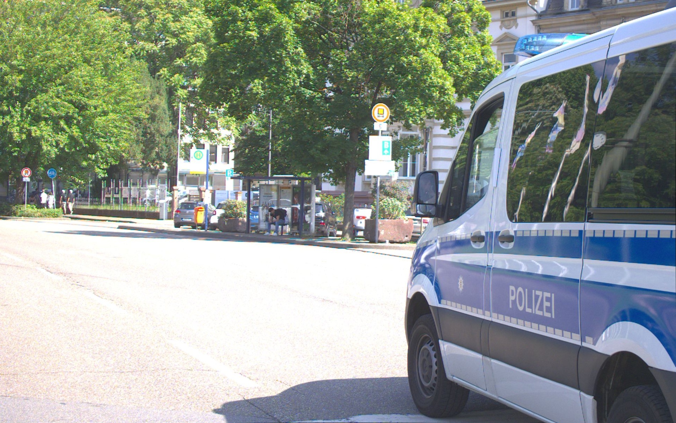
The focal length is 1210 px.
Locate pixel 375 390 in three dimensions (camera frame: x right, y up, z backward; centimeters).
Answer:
(31, -144, -953)

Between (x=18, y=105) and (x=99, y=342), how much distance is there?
203 feet

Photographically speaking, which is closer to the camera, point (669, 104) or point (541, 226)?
point (541, 226)

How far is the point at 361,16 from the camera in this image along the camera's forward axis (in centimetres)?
4384

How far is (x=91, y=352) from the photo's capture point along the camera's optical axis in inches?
454

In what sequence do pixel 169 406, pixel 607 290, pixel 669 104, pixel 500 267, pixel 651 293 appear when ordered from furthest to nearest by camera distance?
pixel 169 406 > pixel 669 104 > pixel 500 267 > pixel 607 290 > pixel 651 293

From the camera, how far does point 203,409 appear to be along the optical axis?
868cm

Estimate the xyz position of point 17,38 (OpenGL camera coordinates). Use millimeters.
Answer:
(-19083, 10040, -72364)

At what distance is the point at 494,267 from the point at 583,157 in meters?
1.38

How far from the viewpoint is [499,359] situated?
6.56 m

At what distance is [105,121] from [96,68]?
3.58m

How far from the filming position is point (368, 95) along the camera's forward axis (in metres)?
42.6

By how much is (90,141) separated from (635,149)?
2855 inches

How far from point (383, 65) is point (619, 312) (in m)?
35.3

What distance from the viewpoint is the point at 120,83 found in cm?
7957

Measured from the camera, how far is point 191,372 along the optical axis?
34.0 ft

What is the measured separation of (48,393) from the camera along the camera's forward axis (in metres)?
9.30

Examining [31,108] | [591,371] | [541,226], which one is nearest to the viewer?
[591,371]

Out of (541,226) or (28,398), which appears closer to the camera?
(541,226)

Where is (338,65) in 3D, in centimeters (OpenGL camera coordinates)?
(11, 508, -4352)

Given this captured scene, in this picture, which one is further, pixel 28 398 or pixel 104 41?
pixel 104 41

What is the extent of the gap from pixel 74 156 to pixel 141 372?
224ft

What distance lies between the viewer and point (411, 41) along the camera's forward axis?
124 feet
